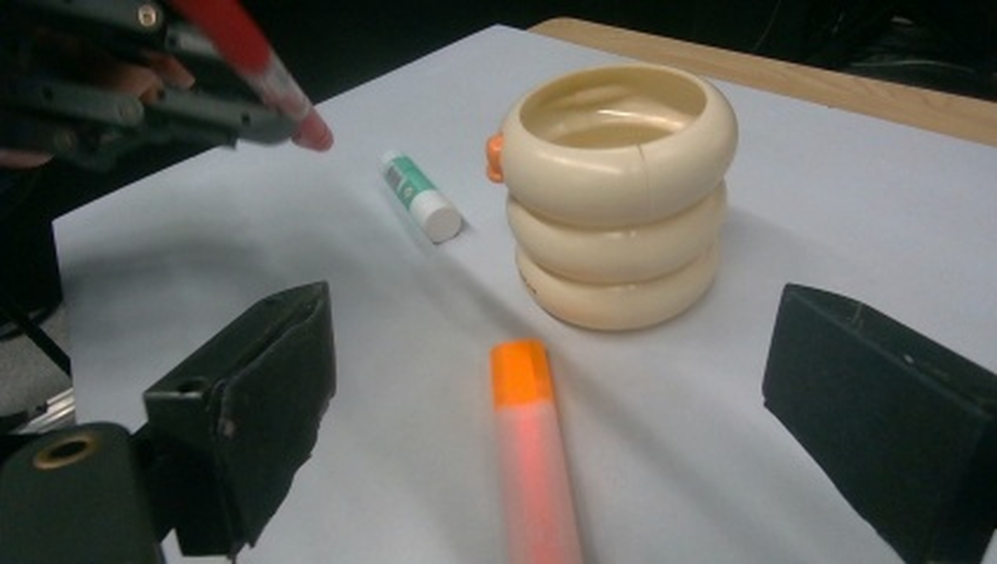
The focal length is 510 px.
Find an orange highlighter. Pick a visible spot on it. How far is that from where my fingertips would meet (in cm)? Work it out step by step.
Where the fingertips would meet: at (538, 311), depth ≈ 11.2 cm
Orange highlighter: at (542, 532), depth ≈ 17.7 cm
Ahead = object depth - fingertip depth = 17.7 - 11.2 = 6.5 cm
Right of the fingertips ≈ 0.7 cm
Down from the fingertips ≈ 8.1 cm
Straight-line distance = sqrt(ahead^2 + right^2 + down^2) = sqrt(6.5^2 + 0.7^2 + 8.1^2) = 10.4 cm
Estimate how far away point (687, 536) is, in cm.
18.2
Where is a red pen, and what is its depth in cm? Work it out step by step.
Position in the image: (285, 95)
Edges: (244, 79), (274, 52)
Size in pixels = sqrt((274 - 244)^2 + (79 - 52)^2) = 40 px
True size ≈ 1.2 cm
Distance = focal length * true size / size in pixels = 510 * 1.2 / 40 = 15.3 cm
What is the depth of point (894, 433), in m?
0.066
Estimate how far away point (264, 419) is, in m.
0.068
